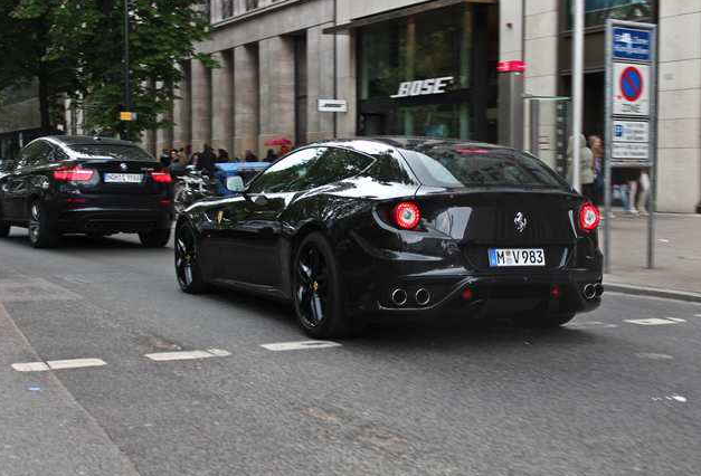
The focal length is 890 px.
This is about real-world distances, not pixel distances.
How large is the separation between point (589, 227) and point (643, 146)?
4840 mm

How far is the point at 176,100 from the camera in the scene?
98.3 ft

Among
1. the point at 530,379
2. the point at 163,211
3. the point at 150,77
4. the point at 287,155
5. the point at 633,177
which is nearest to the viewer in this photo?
the point at 530,379

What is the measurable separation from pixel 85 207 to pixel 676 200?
39.9 ft

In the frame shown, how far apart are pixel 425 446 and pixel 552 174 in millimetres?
3184

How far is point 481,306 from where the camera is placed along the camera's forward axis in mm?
5585

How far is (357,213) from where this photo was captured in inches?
226

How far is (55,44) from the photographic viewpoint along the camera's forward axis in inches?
1093

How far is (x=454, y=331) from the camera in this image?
6.53m

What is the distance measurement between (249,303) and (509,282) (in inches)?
118

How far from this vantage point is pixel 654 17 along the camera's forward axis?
18840 mm

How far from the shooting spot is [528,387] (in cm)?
482

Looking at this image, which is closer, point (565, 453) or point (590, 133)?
point (565, 453)

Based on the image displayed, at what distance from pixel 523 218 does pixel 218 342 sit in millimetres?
2186

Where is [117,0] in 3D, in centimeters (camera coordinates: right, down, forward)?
(-744, -760, 2852)

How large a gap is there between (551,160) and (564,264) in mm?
10111

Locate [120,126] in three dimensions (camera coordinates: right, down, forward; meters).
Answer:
(-7.41, -3.58, 28.69)

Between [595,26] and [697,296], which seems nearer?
[697,296]

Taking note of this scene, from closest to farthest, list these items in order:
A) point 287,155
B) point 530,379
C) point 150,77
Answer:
point 530,379 → point 287,155 → point 150,77

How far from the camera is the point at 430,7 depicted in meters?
24.7

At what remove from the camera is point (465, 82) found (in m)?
24.6

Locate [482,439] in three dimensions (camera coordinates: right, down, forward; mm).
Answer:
(570, 871, 3847)
